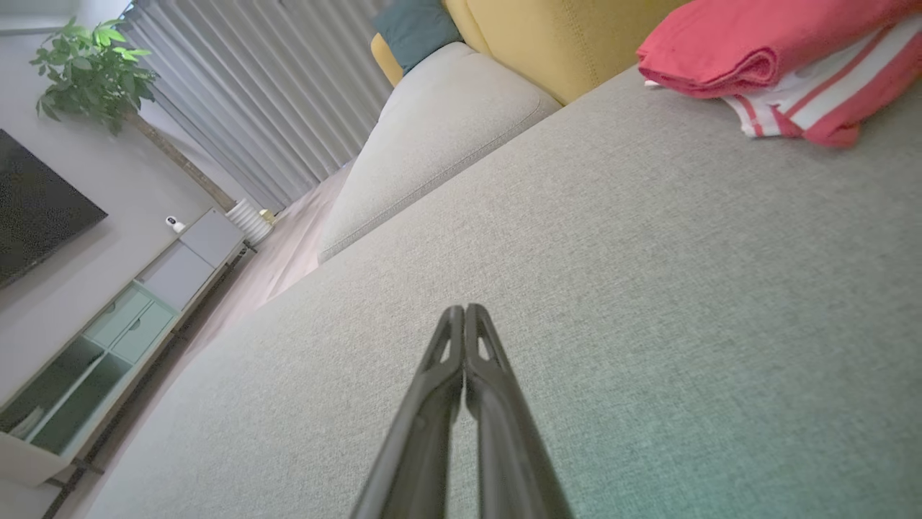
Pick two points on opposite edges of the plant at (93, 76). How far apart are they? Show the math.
Actual size ≈ 68.0 cm
Edges: (92, 28), (94, 123)
Apparent size = sqrt((94 - 92)^2 + (123 - 28)^2) = 95 px
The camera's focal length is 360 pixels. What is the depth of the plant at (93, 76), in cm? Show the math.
Depth = focal length * actual size / apparent size = 360 * 68.0 / 95 = 257.7 cm
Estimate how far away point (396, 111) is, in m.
1.248
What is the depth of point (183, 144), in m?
3.325
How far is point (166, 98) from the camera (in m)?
3.267
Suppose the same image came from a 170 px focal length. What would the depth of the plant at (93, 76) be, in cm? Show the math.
Depth = focal length * actual size / apparent size = 170 * 68.0 / 95 = 121.7 cm
